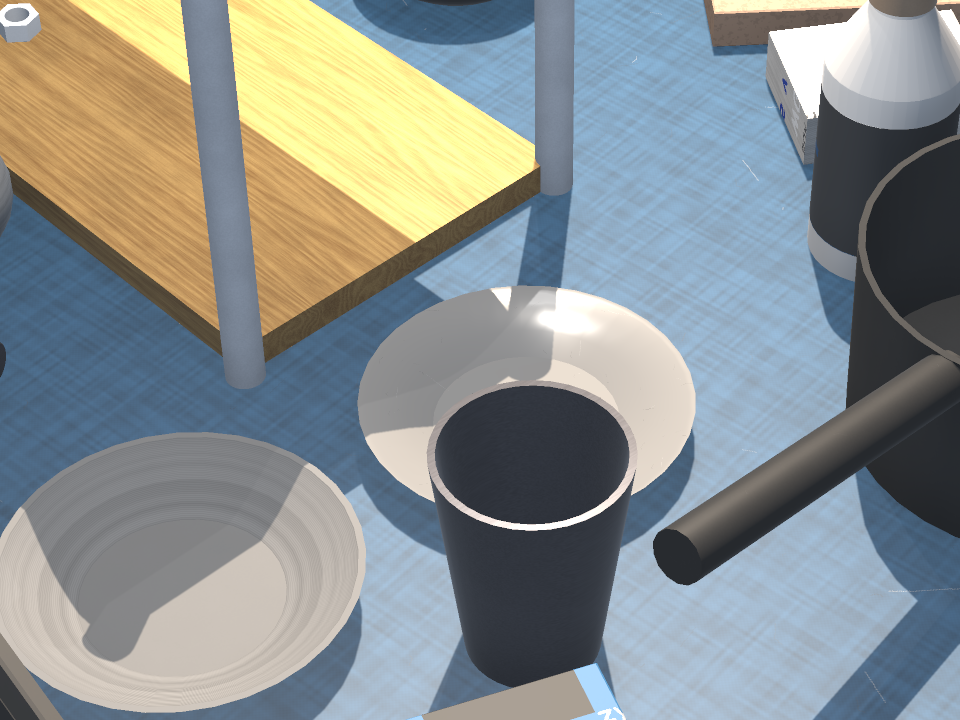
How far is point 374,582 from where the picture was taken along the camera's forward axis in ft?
3.402

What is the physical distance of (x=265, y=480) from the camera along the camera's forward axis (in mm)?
1058

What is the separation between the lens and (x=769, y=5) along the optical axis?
1288 mm

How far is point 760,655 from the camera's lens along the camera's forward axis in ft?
3.298

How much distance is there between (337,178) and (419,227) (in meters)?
0.054

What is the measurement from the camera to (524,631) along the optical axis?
964mm

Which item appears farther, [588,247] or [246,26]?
[246,26]

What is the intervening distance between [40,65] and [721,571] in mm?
459

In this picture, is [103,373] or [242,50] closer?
[103,373]

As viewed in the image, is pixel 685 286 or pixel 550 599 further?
pixel 685 286

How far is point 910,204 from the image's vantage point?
1.096 m

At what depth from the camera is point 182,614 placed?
1021 millimetres

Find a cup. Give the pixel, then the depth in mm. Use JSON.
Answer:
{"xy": [532, 476], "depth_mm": 996}

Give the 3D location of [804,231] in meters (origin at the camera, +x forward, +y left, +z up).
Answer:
(1.192, -0.152, 0.060)

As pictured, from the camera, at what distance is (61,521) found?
1.044 meters

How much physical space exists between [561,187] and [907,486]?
0.821 feet

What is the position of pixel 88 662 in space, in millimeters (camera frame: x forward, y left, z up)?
(997, 154, -119)

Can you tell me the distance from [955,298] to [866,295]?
13.4 cm
